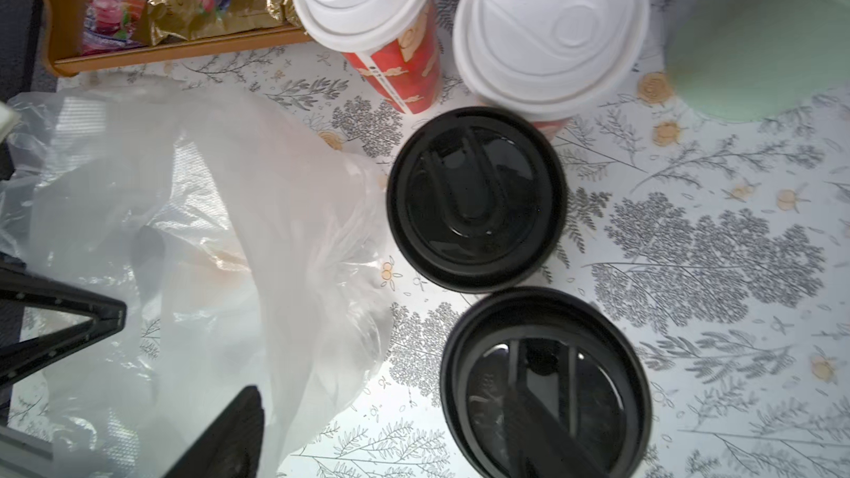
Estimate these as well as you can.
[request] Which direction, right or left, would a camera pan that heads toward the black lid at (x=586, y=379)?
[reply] right
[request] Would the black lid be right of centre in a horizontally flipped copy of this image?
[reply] no
